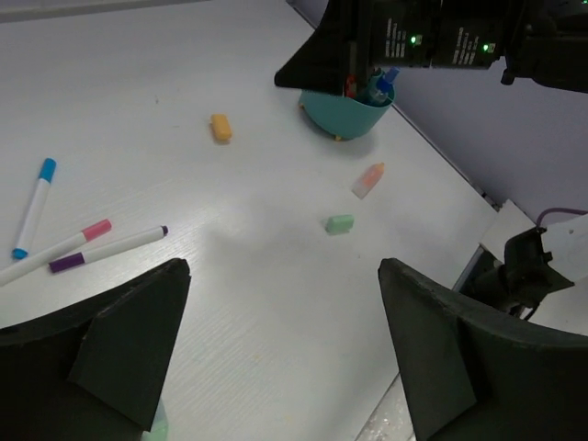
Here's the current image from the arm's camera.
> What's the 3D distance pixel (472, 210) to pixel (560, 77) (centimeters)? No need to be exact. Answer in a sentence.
Pixel (472, 210) and pixel (560, 77) are 46 cm apart.
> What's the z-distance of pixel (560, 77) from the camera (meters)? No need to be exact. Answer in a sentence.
Pixel (560, 77) appears at a camera distance of 0.28 m.
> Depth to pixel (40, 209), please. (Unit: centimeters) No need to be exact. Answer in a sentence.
In this image, the depth of pixel (40, 209) is roughly 38 cm.
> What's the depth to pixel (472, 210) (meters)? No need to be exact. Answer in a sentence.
The range from the camera to pixel (472, 210) is 0.71 m.
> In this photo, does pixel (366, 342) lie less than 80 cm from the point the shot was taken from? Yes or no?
Yes
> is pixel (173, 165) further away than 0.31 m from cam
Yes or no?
Yes
